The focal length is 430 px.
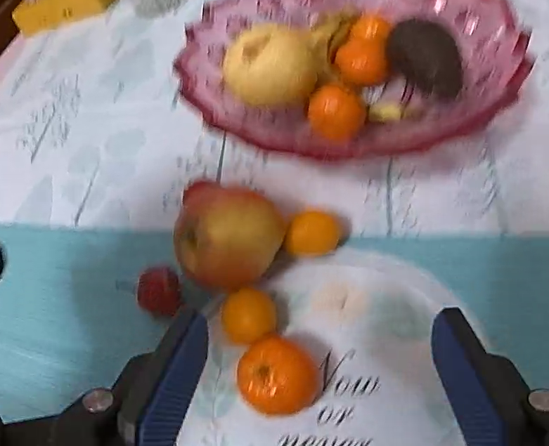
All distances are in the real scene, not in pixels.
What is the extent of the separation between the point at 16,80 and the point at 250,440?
55.3 centimetres

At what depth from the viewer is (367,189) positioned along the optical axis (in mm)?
302

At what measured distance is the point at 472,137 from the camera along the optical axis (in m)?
0.306

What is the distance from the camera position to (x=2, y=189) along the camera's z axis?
39.2cm

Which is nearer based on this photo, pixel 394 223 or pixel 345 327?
pixel 345 327

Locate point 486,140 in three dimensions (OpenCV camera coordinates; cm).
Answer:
(16.4, -6.4, 30.1)

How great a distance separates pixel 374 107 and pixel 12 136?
1.343 ft

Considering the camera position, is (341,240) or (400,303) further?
(341,240)

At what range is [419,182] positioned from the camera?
295 mm

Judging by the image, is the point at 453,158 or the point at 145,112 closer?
the point at 453,158

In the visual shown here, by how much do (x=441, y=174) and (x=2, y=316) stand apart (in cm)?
37.7

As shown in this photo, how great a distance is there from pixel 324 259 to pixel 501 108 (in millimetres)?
151

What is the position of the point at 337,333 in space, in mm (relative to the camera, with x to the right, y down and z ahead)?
(37, 68, 255)

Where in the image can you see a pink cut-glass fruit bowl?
(486, 55)

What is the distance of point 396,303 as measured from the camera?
256 mm

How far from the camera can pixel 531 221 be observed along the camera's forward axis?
26.1cm

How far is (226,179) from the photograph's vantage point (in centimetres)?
33.2

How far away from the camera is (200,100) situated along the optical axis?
0.285 m
